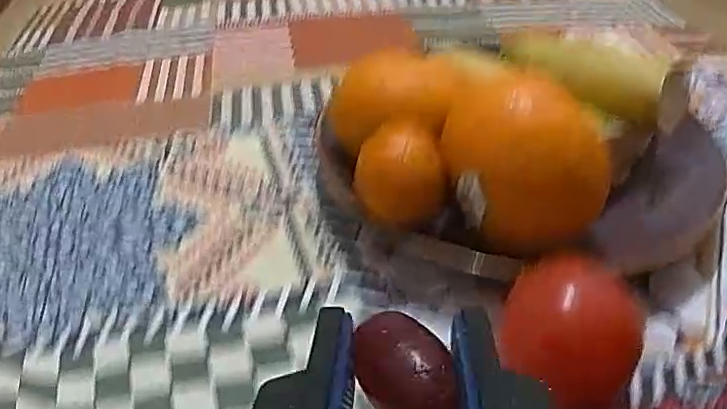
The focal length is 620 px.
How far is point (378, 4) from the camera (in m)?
0.975
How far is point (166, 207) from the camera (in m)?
0.274
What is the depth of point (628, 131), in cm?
25.5
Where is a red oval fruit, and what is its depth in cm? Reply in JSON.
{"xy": [401, 363], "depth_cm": 11.0}
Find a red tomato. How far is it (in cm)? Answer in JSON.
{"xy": [573, 322], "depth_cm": 16.6}
